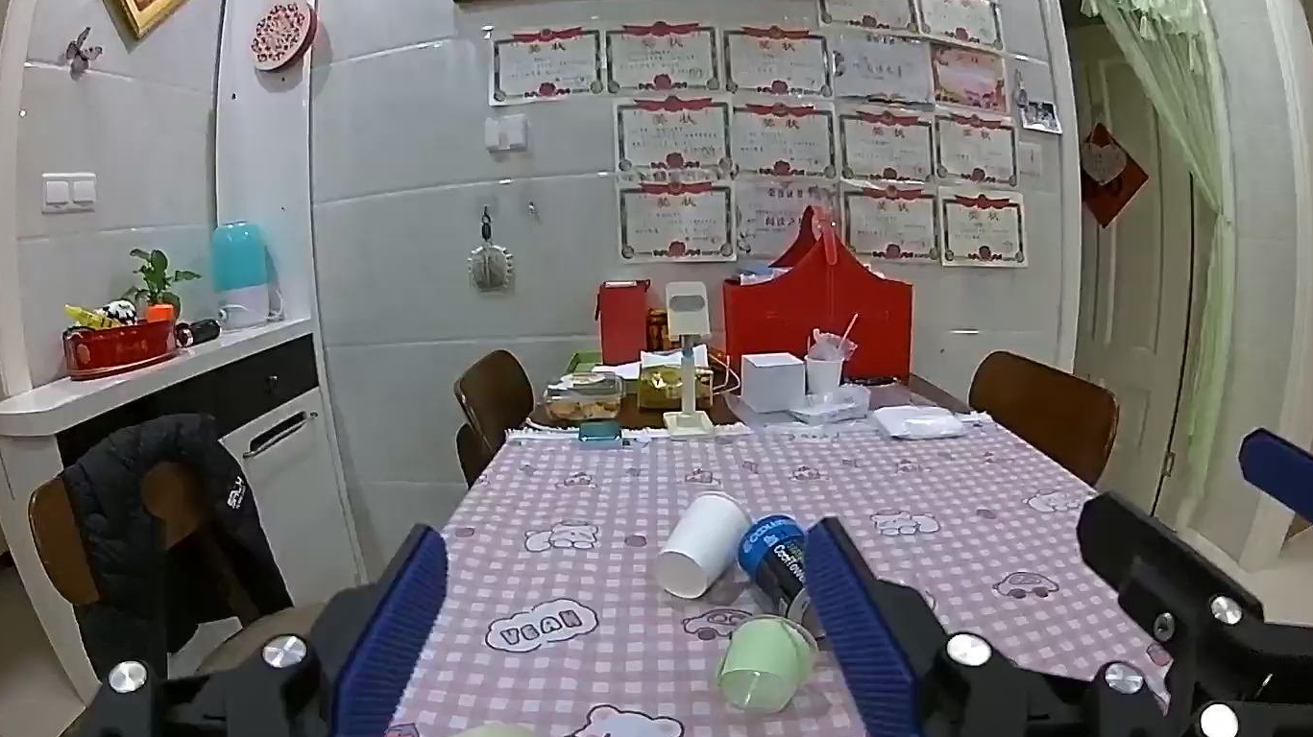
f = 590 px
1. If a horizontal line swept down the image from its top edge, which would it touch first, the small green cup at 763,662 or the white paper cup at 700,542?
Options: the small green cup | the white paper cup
the white paper cup
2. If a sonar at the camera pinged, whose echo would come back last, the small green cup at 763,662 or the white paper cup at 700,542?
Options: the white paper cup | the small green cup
the white paper cup
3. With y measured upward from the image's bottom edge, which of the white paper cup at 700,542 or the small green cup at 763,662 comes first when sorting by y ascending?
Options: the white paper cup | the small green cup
the small green cup
